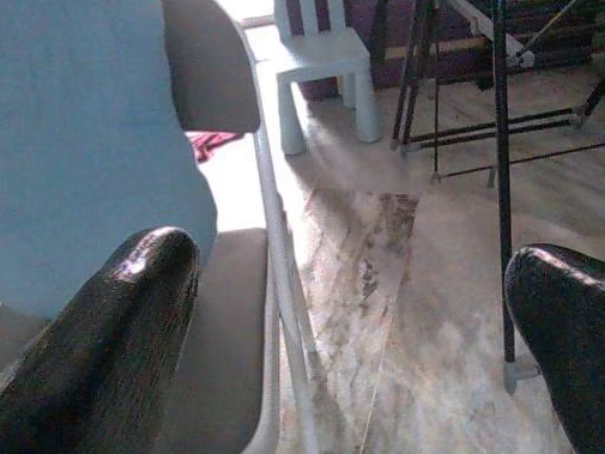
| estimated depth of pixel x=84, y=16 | 45 centimeters |
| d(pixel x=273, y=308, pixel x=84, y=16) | 34 centimeters |
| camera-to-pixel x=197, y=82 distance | 53 centimeters |
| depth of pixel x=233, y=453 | 43 centimeters |
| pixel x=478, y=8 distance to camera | 77 centimeters |
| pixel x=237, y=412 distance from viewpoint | 46 centimeters |
